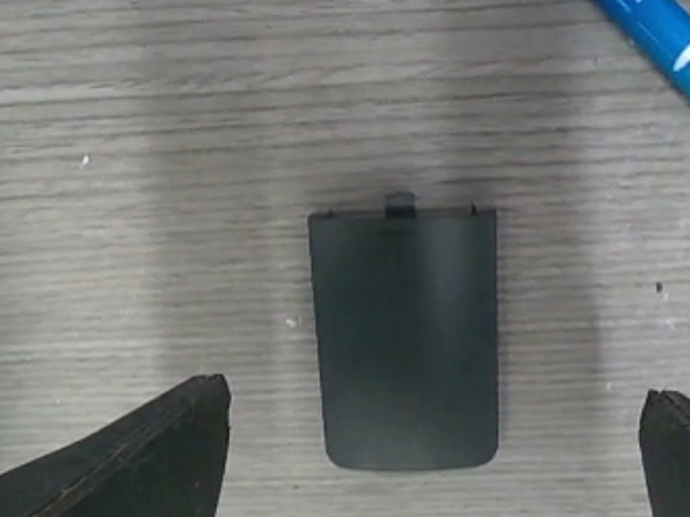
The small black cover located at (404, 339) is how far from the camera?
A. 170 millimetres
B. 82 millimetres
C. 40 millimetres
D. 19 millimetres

A.

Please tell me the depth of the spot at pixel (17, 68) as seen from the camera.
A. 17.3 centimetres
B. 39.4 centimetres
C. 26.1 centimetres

A.

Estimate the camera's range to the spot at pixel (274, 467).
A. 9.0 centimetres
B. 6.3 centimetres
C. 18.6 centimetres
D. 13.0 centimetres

C.

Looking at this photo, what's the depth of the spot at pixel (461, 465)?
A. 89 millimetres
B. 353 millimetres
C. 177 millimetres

C.

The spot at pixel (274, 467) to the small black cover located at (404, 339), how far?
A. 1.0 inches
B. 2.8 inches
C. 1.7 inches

C.

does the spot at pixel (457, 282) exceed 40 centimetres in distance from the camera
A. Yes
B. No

B.

